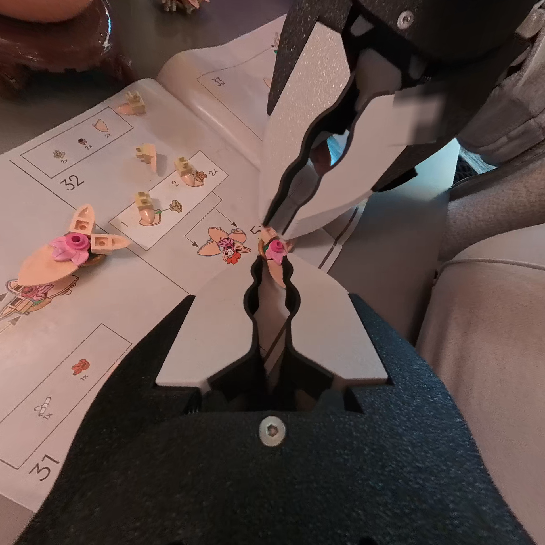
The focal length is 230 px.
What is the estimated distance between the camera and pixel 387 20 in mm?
92

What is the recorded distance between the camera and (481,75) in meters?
0.09

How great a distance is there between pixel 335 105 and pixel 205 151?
90 mm

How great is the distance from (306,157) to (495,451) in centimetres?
18.3

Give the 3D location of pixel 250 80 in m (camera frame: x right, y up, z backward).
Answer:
(-0.019, 0.160, -0.190)

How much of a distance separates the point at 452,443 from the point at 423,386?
13mm

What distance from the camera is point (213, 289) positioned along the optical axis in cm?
9.9

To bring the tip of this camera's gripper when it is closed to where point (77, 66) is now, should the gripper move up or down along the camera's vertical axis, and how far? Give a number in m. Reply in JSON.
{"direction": "up", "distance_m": 0.099}

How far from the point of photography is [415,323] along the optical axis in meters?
0.19

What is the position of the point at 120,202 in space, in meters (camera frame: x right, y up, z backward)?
(-0.086, 0.039, -0.129)

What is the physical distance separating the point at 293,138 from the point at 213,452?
12.8cm

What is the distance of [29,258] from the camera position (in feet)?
0.34

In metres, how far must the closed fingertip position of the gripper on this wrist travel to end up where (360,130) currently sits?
0.08

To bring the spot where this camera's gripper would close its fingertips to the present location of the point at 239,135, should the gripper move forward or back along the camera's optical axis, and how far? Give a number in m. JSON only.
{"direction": "forward", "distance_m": 0.023}

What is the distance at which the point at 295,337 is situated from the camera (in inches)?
3.00

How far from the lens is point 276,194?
0.13 metres

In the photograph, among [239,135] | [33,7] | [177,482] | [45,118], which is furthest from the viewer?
[239,135]

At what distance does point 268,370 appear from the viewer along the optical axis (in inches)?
5.33

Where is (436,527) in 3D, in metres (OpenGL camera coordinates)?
(0.027, -0.042, -0.038)

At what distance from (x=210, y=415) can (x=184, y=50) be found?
0.23 meters

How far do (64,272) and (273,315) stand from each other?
4.22 inches

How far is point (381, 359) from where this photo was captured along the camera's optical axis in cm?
6.9

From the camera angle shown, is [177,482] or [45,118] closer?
[177,482]

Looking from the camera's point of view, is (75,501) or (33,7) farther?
(33,7)

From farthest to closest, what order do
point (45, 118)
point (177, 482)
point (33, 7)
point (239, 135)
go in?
1. point (239, 135)
2. point (45, 118)
3. point (33, 7)
4. point (177, 482)

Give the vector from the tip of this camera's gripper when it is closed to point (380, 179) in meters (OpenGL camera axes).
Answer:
(0.053, 0.037, 0.031)

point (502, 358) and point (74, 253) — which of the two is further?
point (502, 358)
